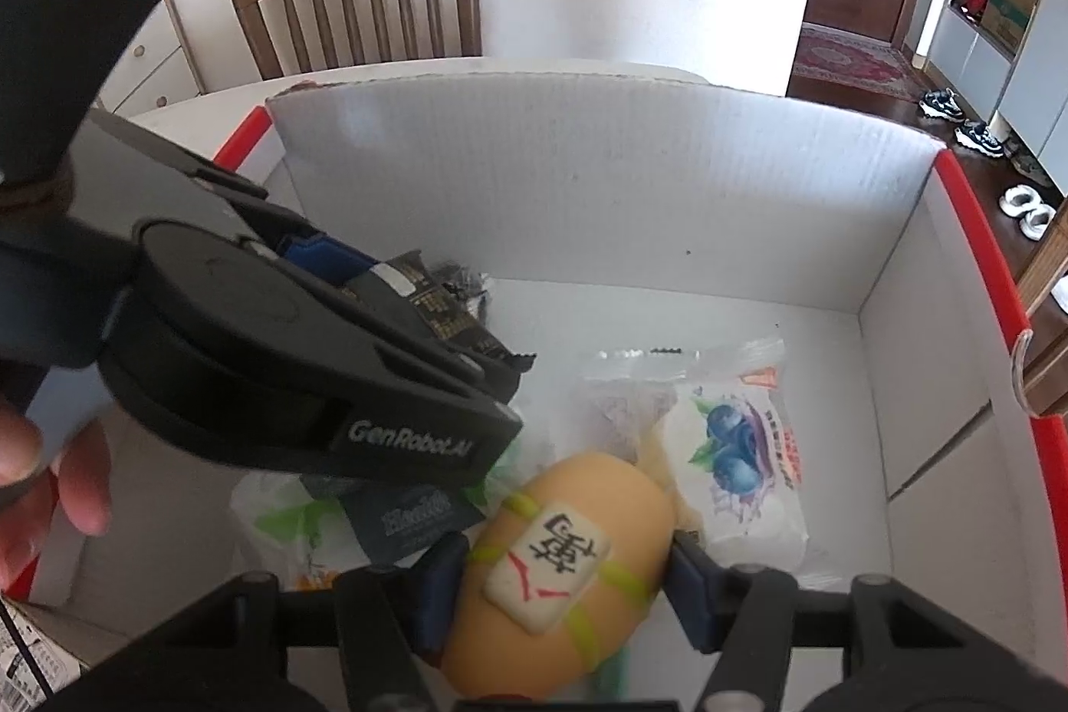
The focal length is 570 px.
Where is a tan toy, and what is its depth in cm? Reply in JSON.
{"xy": [562, 580], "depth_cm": 11.3}
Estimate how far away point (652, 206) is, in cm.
22.2
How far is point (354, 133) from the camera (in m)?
0.199
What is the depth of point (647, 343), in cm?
24.9
